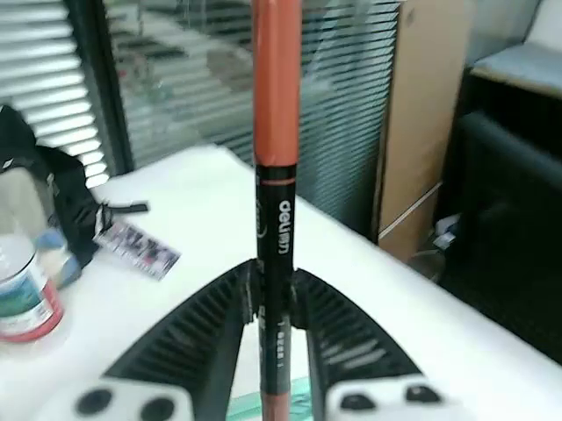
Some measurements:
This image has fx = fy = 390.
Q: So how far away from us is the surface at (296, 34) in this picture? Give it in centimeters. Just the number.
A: 10.3
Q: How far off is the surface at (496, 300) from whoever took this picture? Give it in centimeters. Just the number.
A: 64.3
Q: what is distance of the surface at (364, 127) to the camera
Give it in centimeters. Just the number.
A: 110.0
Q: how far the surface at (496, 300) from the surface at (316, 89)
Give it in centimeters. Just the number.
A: 59.9
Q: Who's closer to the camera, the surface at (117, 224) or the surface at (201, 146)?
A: surface at (117, 224)
